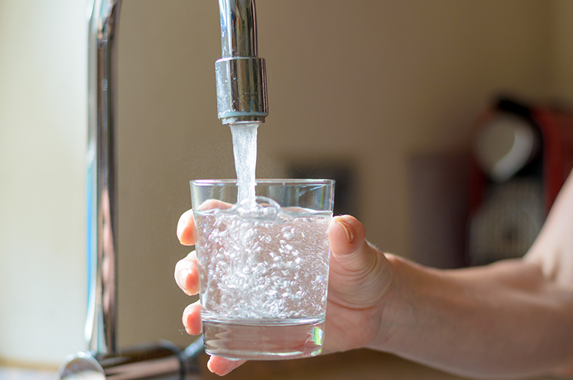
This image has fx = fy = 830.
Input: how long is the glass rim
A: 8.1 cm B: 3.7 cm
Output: A
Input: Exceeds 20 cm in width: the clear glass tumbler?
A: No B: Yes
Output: A
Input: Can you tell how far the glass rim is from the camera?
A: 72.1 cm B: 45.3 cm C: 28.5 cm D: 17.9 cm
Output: B
